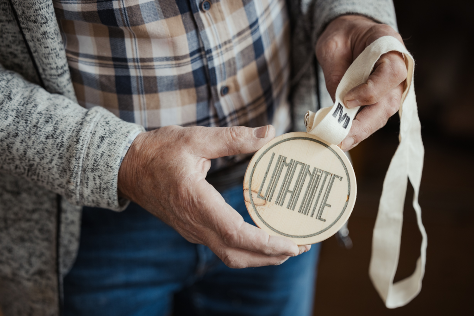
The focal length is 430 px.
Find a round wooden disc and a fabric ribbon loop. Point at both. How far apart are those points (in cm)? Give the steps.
Round wooden disc: at (299, 188), depth ≈ 33.8 cm
Fabric ribbon loop: at (396, 172), depth ≈ 36.5 cm
Gap across the image ≈ 8.7 cm
Depth gap = 36.5 - 33.8 = 2.7 cm
Total distance = √(gap across the image² + depth gap²) = √(8.7² + 2.7²) = 9.1 cm
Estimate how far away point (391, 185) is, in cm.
36.8
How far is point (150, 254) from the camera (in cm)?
47.7
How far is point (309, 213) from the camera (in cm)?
33.7
